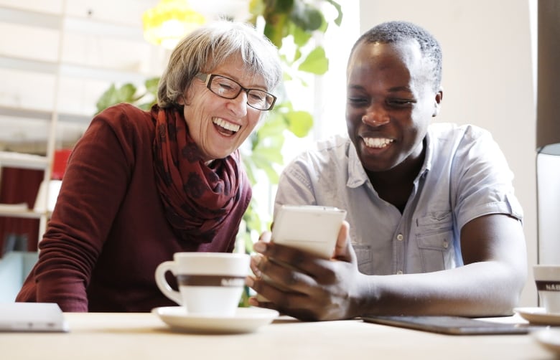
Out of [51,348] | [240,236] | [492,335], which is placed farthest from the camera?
[240,236]

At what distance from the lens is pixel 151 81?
2943 millimetres

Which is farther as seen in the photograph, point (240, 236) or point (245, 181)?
point (240, 236)

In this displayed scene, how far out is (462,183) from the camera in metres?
1.43

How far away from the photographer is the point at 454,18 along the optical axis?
2199 mm

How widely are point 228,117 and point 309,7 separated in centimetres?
116

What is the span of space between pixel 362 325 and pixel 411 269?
71 cm

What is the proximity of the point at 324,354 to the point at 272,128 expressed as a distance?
224 centimetres

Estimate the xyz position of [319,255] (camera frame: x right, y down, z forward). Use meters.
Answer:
(0.06, 0.11, 0.85)

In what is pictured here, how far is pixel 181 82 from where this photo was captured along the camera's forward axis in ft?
4.99

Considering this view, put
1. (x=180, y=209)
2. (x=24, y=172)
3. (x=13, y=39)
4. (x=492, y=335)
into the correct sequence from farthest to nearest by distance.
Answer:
(x=24, y=172) > (x=13, y=39) > (x=180, y=209) > (x=492, y=335)

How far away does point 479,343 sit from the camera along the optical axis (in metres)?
0.58

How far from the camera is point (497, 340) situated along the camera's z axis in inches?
23.5

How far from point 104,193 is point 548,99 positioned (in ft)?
3.04

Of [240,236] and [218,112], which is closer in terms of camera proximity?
[218,112]

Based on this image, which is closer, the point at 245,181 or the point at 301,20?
the point at 245,181

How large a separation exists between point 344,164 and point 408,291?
25.9 inches

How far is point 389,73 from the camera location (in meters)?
1.37

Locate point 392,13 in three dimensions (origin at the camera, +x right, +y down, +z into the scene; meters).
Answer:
(0.50, -0.74, 2.59)

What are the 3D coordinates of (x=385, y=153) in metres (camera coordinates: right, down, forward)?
(0.26, -0.06, 1.42)

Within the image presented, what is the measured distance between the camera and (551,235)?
68.8 inches

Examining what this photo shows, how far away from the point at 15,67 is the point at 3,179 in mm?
4037

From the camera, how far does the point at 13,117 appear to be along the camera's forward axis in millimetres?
4484
